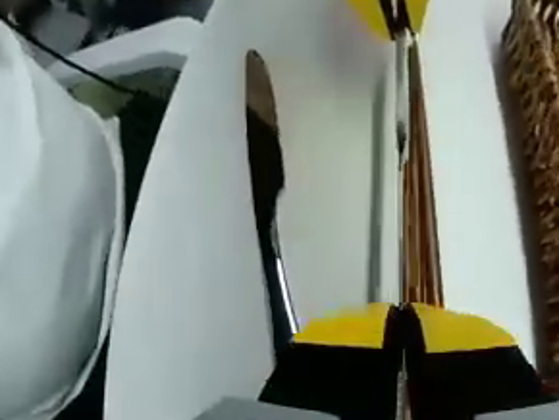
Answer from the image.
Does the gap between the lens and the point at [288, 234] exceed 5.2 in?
Yes.
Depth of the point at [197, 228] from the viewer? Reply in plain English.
I'd estimate 8.4 in.
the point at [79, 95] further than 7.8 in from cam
Yes.
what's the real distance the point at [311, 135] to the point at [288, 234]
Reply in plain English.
Around 2.3 in.
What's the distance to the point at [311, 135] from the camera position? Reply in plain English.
8.7 in.
